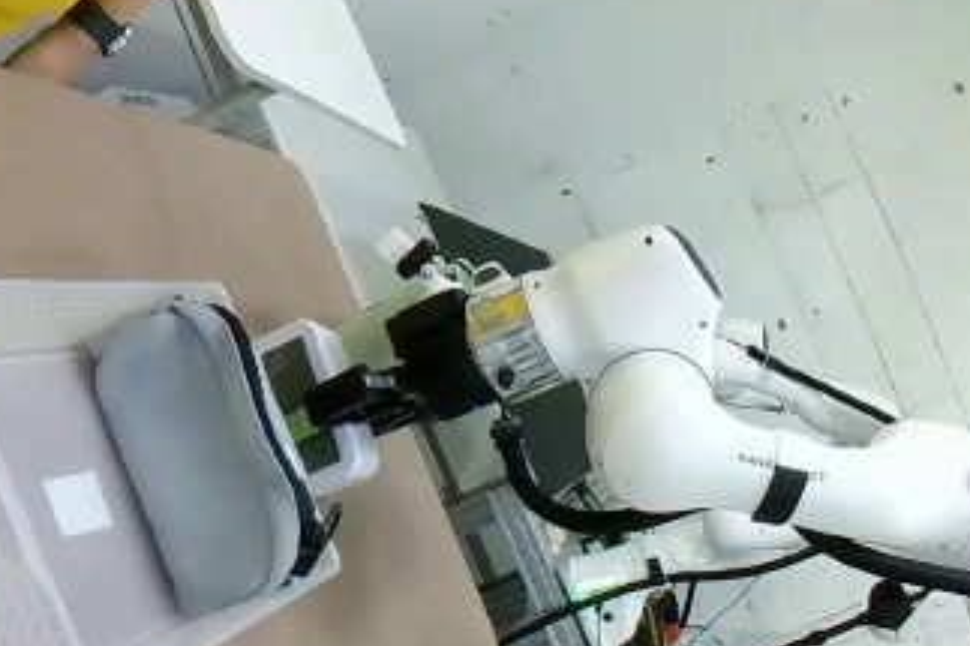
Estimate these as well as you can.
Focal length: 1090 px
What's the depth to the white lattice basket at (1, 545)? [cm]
47.6 centimeters
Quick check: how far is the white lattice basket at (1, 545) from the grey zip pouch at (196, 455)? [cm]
19.1 centimeters
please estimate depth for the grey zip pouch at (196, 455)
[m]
0.653 meters
